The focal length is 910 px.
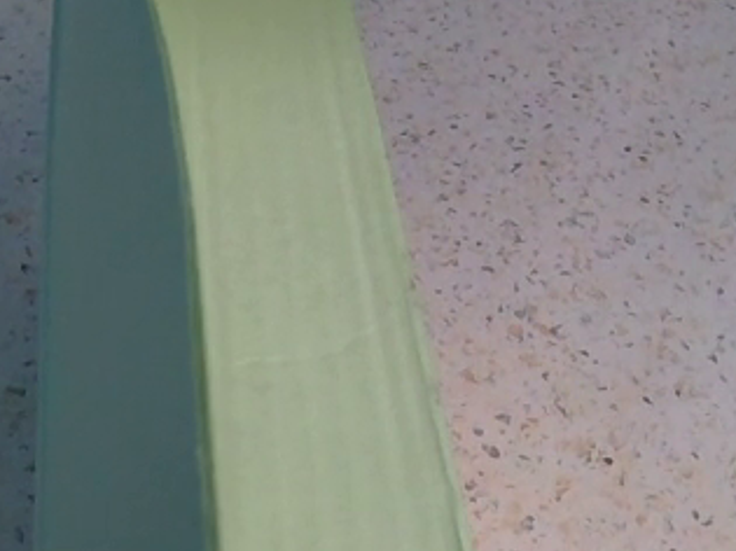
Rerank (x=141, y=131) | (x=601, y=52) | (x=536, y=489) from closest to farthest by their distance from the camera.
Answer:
(x=141, y=131), (x=536, y=489), (x=601, y=52)

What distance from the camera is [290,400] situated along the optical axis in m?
0.09

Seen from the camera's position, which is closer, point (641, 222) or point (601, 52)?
point (641, 222)

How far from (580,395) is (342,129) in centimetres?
13.2

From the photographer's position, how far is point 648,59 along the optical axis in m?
0.32

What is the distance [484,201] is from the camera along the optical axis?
26.5 centimetres

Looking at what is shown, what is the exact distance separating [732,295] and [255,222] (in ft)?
0.62

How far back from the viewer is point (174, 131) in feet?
0.35

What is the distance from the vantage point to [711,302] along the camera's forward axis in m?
0.25

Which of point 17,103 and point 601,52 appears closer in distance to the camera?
point 17,103

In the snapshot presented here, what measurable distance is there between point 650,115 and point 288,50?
0.20m

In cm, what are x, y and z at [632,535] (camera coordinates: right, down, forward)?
(5.8, 5.8, 20.4)

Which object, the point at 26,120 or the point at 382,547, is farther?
the point at 26,120

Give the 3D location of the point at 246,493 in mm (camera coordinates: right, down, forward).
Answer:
(-11, 20, 80)

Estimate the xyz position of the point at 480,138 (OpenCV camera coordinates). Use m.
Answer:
(0.032, -0.040, 0.282)

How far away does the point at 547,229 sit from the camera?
0.859 feet

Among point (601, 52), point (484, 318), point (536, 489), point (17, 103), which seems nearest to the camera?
point (536, 489)

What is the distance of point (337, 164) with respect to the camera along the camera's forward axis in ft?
0.37

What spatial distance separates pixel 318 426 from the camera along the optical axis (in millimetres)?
88

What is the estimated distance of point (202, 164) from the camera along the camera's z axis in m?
0.11

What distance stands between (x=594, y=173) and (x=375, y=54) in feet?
0.26

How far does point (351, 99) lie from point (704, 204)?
0.19 metres

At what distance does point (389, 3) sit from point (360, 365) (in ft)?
0.81
